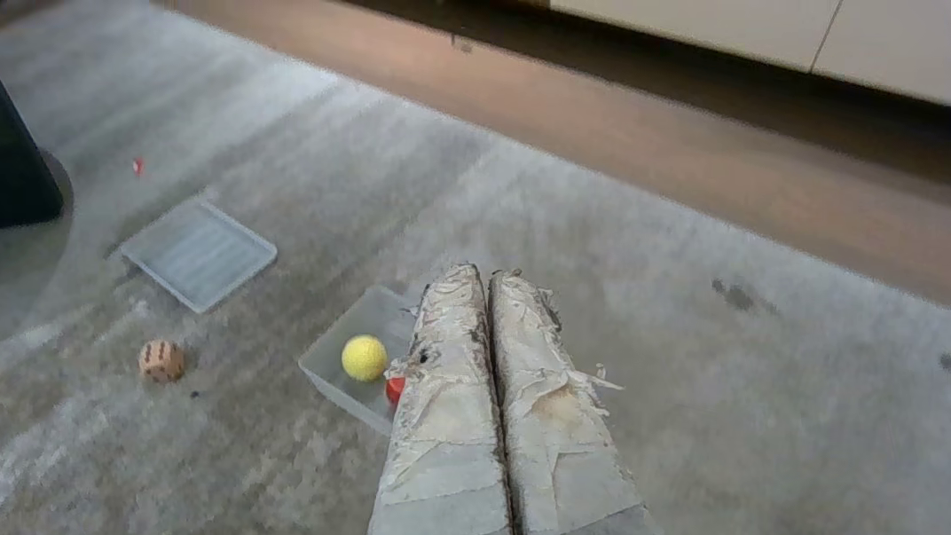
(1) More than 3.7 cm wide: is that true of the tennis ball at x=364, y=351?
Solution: yes
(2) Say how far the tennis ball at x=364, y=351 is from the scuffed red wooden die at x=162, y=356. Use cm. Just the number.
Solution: 31.9
